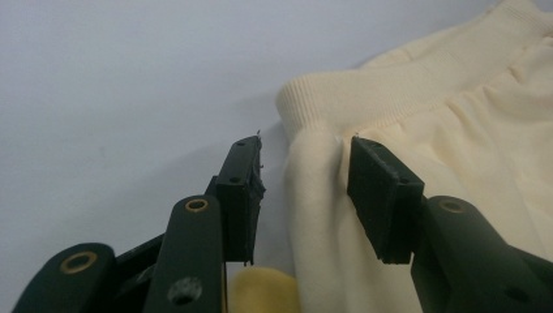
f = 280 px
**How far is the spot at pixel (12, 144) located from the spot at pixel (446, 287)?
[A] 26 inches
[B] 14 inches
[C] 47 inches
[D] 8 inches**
D

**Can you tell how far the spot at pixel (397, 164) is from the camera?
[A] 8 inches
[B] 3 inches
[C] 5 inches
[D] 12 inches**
B

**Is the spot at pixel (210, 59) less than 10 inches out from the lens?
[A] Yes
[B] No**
A

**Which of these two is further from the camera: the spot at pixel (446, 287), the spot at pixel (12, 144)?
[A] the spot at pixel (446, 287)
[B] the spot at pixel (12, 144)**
B

